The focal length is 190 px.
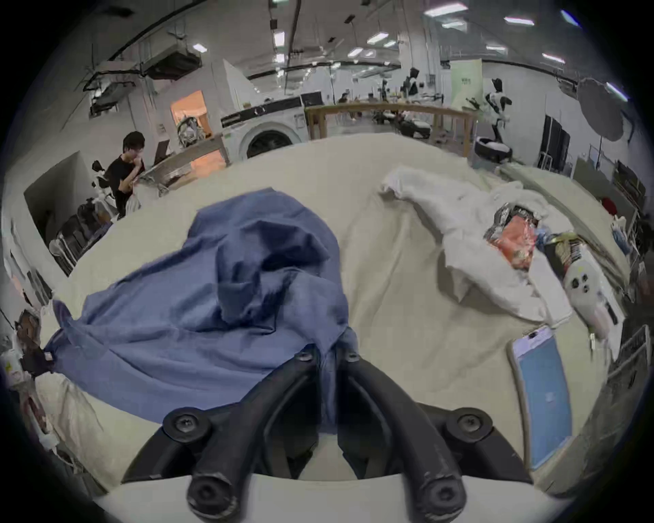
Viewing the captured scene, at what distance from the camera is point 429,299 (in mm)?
179

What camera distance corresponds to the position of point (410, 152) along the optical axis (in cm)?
53.0

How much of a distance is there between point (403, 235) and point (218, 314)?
251 mm

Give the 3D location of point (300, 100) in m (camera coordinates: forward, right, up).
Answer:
(1.011, -0.177, 1.098)

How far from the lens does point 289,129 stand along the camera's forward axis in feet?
3.750

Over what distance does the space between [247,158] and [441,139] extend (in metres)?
3.990

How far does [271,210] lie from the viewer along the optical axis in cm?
29.0

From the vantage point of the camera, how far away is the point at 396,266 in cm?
21.4

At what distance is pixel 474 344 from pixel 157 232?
69.2 centimetres

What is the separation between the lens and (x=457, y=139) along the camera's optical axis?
298.6 centimetres

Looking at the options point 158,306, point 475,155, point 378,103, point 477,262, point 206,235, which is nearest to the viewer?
point 477,262

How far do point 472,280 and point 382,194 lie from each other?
0.749ft

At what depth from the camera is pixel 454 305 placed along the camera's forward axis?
0.169 metres

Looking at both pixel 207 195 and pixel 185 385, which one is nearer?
pixel 185 385

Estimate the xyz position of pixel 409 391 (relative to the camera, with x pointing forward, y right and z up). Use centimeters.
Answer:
(12.7, 6.9, -10.8)

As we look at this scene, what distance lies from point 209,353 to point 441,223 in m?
0.291

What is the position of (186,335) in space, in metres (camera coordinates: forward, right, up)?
(0.154, -0.143, -0.075)

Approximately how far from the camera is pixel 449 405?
11.0cm

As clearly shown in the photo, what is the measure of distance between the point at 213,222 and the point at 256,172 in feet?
1.185

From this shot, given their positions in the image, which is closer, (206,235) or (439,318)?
(439,318)

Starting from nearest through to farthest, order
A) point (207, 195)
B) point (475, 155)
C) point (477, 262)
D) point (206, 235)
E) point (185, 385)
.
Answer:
point (185, 385) < point (477, 262) < point (206, 235) < point (207, 195) < point (475, 155)

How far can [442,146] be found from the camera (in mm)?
2783
